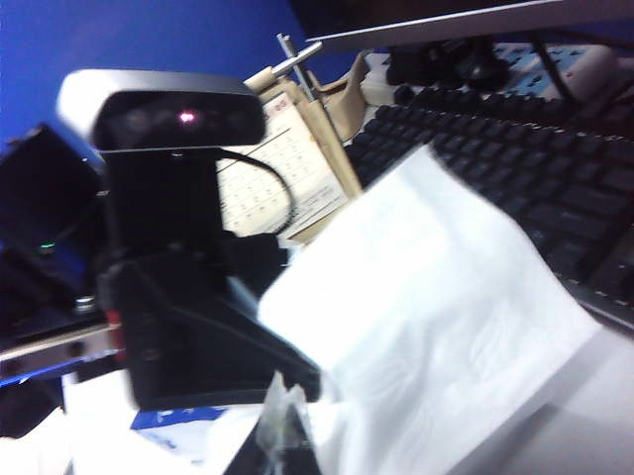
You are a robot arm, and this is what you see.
Relative to the camera, the point at [478, 191] sits at a depth of thirty-two centimetres.
Of the point at [194, 257] and the point at [384, 266], the more distant from the viewpoint is the point at [194, 257].
The range from the camera to the point at [25, 397] is one hundred five centimetres.
